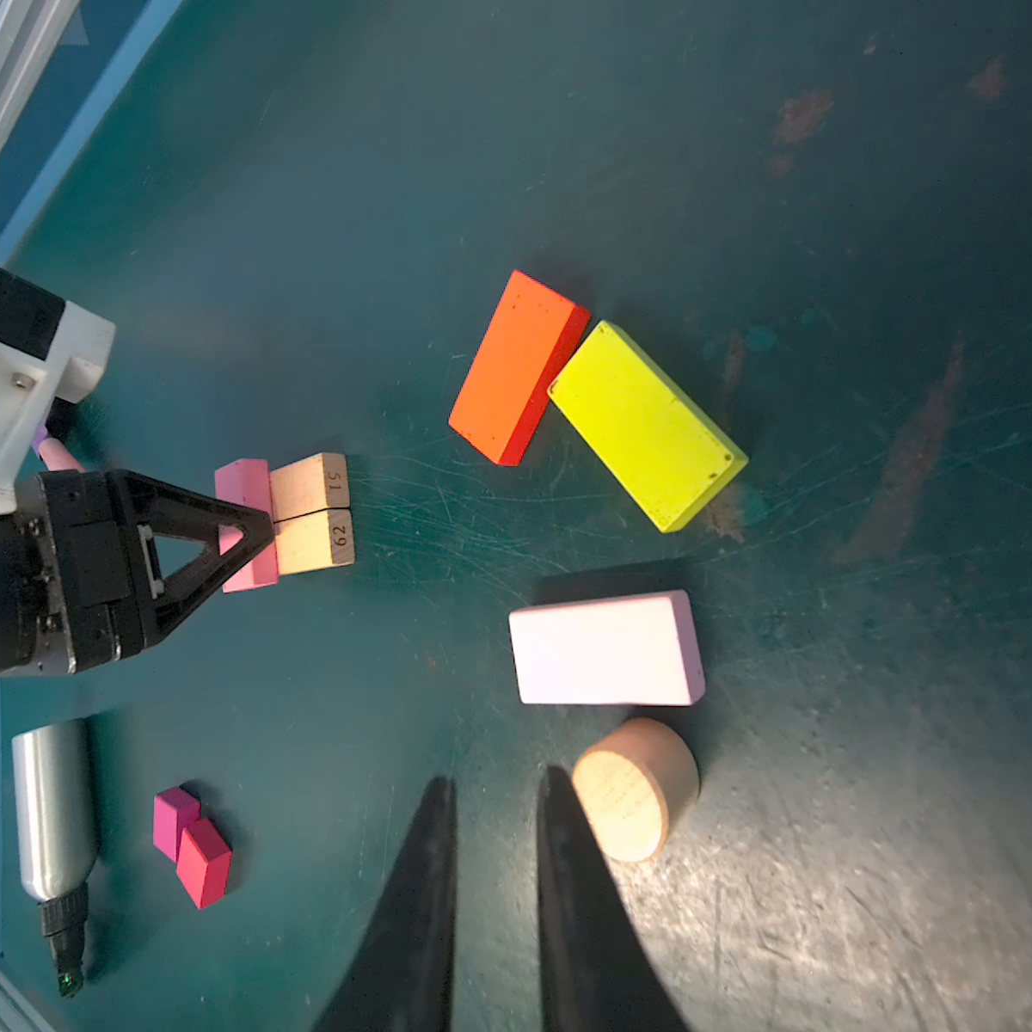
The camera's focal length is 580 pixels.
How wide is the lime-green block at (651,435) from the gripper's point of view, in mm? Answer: 30 mm
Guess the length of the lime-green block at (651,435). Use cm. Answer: 6.1 cm
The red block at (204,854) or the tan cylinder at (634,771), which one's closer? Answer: the tan cylinder
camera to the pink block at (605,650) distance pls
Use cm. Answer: 18.2 cm
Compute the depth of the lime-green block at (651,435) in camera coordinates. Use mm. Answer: 176 mm
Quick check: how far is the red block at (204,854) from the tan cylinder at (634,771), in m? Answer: 0.292 m
